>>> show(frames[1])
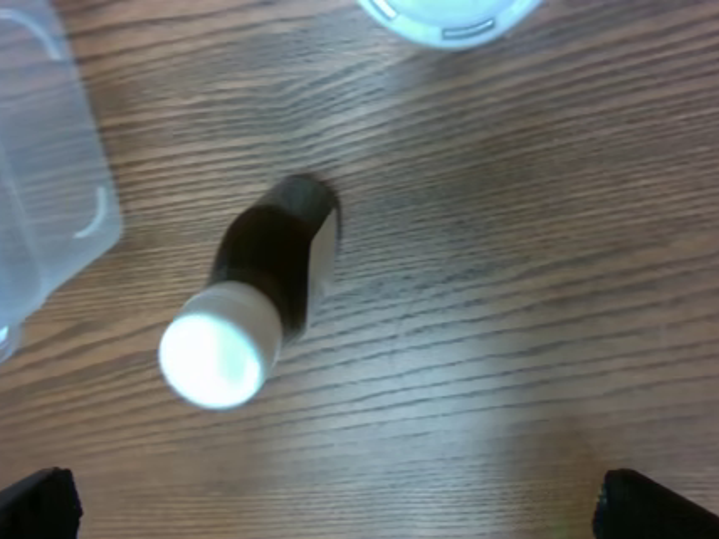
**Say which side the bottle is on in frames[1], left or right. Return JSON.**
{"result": "left"}

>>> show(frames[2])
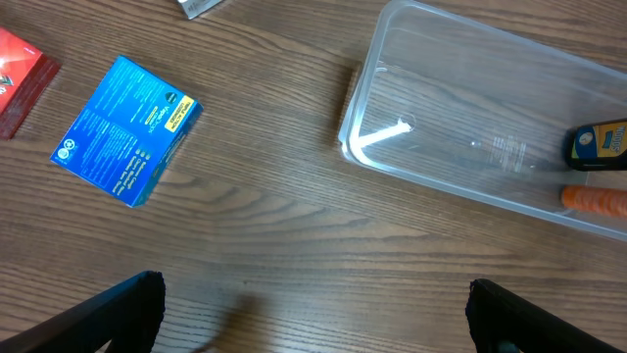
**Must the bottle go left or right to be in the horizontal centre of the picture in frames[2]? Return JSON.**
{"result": "left"}

